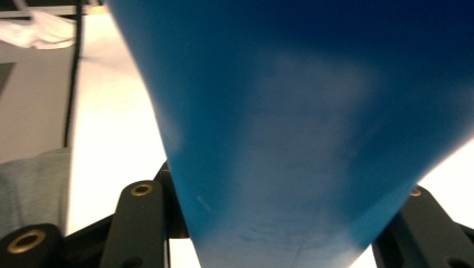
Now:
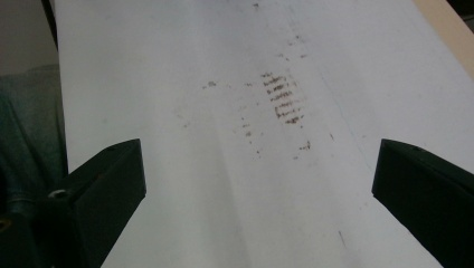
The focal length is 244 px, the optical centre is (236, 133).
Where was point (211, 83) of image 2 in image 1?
hidden
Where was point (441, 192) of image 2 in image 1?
on the gripper
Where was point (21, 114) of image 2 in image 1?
[24, 200]
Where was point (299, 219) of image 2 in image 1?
out of view
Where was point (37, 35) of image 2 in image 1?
[50, 123]
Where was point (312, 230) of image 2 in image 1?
out of view
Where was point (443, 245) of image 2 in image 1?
on the gripper
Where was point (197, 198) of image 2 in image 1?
out of view
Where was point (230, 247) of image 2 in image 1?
out of view
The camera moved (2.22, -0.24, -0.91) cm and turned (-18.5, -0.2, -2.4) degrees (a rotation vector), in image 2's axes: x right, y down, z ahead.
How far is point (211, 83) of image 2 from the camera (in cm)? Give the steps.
In image 1: hidden, so can't triangulate
Depth by eye ≈ 28.6 cm
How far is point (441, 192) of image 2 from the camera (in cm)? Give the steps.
In image 1: it moves with the camera, so can't triangulate
Depth by eye ≈ 6.8 cm
